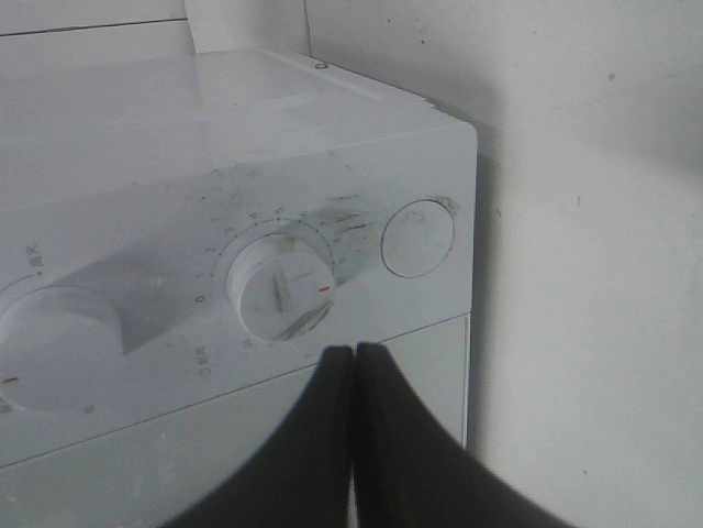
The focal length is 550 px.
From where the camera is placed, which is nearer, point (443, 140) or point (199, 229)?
point (199, 229)

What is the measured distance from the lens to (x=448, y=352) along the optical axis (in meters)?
0.265

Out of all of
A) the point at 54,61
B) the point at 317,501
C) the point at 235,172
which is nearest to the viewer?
the point at 317,501

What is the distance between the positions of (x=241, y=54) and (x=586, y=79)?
30.7 cm

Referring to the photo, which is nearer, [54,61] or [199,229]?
[199,229]

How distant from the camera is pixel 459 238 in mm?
240

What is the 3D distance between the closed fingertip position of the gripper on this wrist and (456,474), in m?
0.051

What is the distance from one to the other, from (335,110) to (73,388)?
152 millimetres

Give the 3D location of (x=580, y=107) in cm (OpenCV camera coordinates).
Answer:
(8.0, -4.7, 19.3)

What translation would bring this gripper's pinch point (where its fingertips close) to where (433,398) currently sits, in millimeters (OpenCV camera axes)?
(40, 46, 152)

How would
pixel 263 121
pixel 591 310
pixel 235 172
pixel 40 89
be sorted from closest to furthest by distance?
pixel 235 172 < pixel 591 310 < pixel 263 121 < pixel 40 89

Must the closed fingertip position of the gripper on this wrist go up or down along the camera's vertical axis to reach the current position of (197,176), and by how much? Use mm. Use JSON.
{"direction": "up", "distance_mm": 53}

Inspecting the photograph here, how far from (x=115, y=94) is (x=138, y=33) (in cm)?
61.8

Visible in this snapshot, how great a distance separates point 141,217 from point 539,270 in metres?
0.158

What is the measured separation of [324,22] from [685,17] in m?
0.286

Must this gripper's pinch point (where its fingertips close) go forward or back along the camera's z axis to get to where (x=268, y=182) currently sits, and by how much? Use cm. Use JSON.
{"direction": "forward", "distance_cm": 7.3}

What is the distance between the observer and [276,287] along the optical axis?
0.629ft

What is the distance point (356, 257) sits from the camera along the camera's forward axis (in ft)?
0.725

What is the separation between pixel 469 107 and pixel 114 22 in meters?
0.752

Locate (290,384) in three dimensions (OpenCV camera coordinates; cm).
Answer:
(-2.6, 6.0, 23.2)

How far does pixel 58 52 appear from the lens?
810 millimetres

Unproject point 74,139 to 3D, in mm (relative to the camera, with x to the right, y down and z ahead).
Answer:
(-113, -42, 226)

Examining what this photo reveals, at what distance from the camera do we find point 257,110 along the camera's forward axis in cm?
25.7

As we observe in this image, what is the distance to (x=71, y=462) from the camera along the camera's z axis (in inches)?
8.03

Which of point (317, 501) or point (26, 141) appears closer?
point (317, 501)

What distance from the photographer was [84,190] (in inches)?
6.77

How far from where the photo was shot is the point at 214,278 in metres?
0.199
